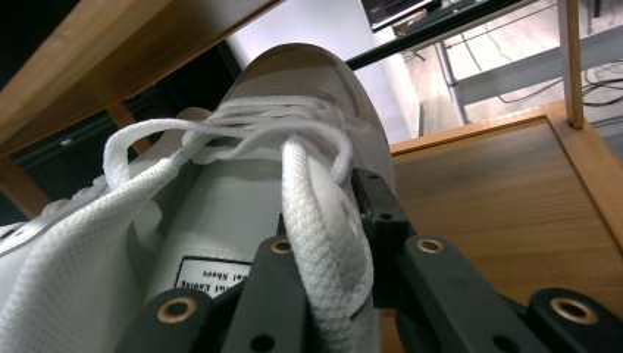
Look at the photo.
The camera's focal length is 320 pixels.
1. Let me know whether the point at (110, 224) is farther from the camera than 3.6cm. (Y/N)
Y
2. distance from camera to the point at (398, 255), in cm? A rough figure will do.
It's roughly 8cm from the lens.
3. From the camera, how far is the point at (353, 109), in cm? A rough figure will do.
Looks like 17cm.
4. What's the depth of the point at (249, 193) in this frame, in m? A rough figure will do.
0.12m, roughly.
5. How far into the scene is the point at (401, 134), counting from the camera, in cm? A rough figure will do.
Maybe 179cm.
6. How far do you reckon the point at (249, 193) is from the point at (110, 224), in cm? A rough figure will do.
I get 5cm.
